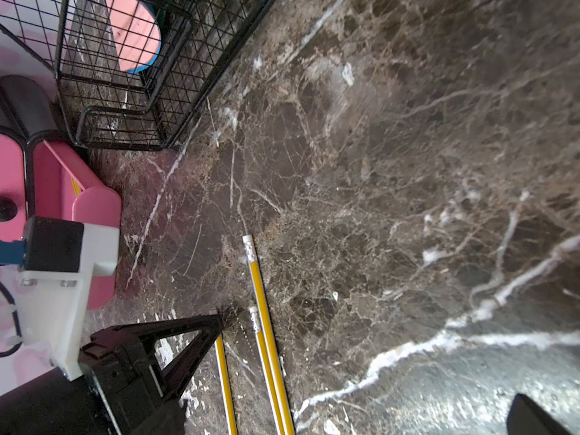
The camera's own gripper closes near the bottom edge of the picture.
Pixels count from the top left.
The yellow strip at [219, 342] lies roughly 224 mm from the fingertips.
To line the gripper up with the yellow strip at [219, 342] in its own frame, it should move 109 mm to the left and 118 mm down.
